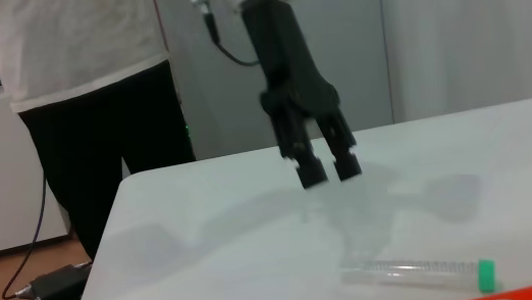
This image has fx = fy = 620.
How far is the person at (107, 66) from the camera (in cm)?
129.7
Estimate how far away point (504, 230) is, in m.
0.55
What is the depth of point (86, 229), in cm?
144.9
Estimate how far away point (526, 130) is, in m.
0.76
